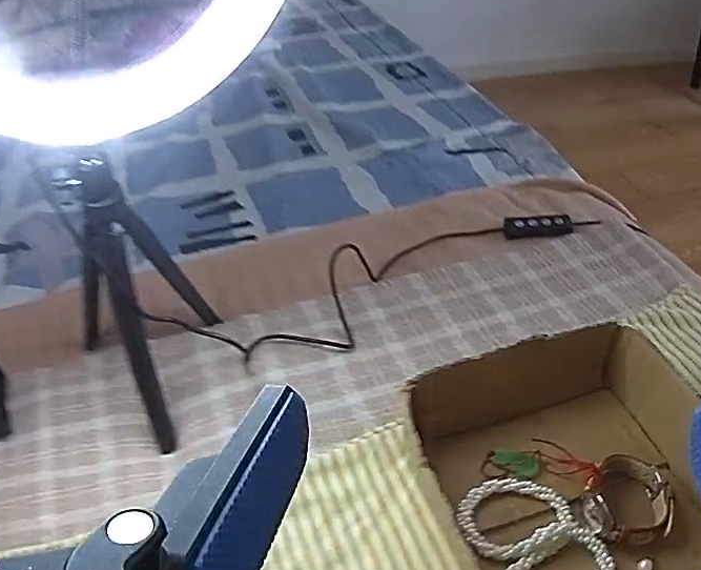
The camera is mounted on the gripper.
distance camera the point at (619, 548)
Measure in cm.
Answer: 34.2 centimeters, roughly.
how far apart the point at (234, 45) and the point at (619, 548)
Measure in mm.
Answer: 369 millimeters or so.
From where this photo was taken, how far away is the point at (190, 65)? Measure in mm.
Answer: The depth is 349 millimeters.
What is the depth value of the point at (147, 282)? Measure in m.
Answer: Maybe 0.584 meters.
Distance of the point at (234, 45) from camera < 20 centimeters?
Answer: no
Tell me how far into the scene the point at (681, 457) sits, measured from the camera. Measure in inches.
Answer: Close to 14.6 inches.
